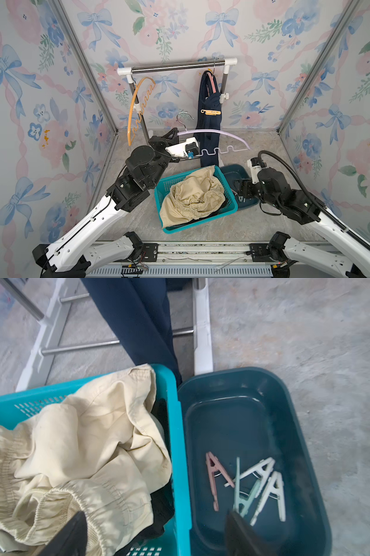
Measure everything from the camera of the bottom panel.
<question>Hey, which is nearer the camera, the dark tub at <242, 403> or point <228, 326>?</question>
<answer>Depth-wise, of the dark tub at <242, 403> and point <228, 326>, the nearer is the dark tub at <242, 403>.</answer>
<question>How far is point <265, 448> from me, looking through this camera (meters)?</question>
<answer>Point <265, 448> sits 0.331 meters from the camera.</answer>
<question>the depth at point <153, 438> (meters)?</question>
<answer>Measured from the camera, point <153, 438> is 0.269 meters away.</answer>
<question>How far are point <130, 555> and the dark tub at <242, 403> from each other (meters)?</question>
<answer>The vector from point <130, 555> to the dark tub at <242, 403> has a length of 0.278 meters.</answer>
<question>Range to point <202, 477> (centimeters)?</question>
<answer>Point <202, 477> appears at a camera distance of 32.6 centimeters.</answer>
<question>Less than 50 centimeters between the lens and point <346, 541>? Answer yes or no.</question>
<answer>yes</answer>
